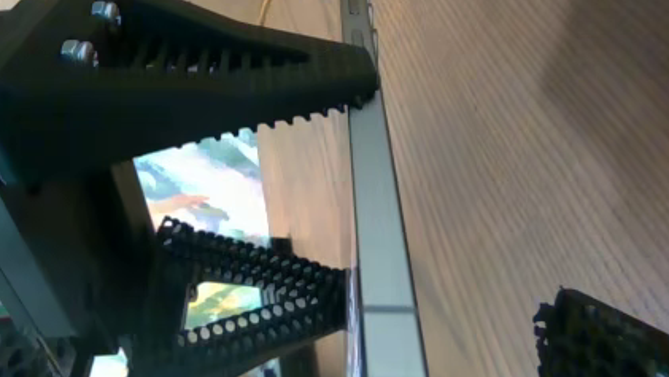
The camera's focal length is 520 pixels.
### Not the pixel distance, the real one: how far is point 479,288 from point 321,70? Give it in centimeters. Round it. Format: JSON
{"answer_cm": 18}

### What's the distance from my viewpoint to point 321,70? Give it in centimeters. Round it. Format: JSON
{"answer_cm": 11}

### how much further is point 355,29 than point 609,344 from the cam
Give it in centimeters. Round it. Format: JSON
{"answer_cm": 6}

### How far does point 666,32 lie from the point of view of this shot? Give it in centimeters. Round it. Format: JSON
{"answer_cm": 18}

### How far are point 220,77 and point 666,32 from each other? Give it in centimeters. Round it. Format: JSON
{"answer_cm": 16}

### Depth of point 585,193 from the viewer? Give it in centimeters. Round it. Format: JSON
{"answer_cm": 20}

